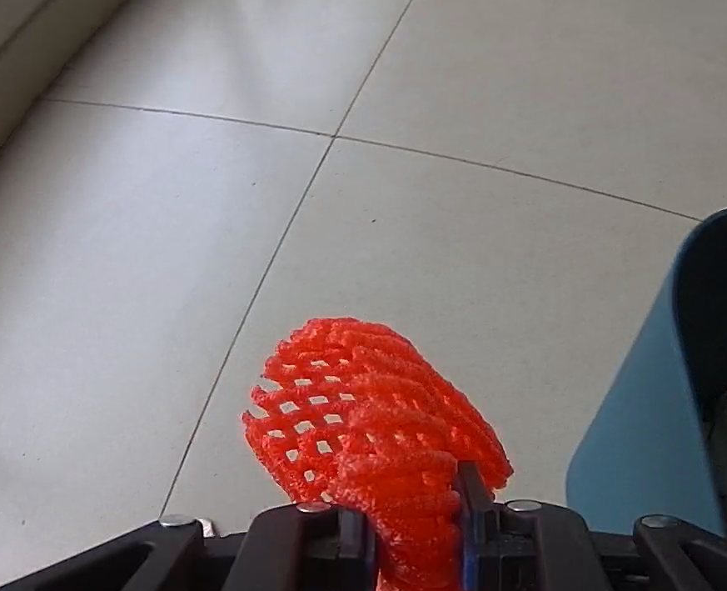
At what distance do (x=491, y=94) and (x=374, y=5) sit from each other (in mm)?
253

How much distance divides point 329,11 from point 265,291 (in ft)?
1.54

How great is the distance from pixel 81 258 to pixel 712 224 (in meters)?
0.61

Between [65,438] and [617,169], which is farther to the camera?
[617,169]

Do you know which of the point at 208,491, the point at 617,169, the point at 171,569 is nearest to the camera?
the point at 171,569

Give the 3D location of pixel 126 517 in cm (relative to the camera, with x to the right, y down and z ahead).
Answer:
(-20.9, 18.7, 49.7)

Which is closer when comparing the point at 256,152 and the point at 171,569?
the point at 171,569

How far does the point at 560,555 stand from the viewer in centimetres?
8.5

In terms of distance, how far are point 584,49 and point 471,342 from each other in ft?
1.53

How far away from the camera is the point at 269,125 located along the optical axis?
722mm

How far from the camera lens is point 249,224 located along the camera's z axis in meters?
0.65

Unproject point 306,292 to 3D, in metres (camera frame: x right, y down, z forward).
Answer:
(-0.054, -0.003, 0.595)

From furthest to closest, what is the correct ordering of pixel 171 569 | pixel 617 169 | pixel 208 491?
pixel 617 169
pixel 208 491
pixel 171 569

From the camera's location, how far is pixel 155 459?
20.57 inches

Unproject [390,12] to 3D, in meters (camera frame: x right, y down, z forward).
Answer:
(0.031, -0.397, 0.826)

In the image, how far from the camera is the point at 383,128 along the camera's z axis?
70.1 cm

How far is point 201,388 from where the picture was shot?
553 mm

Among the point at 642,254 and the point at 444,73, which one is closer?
the point at 642,254

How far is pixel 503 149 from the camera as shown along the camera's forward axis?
67.0 cm

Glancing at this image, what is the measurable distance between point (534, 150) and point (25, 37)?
0.74 metres

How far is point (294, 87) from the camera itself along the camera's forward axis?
29.74 inches

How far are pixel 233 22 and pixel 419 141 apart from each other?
380 mm

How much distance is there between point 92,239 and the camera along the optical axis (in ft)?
2.17
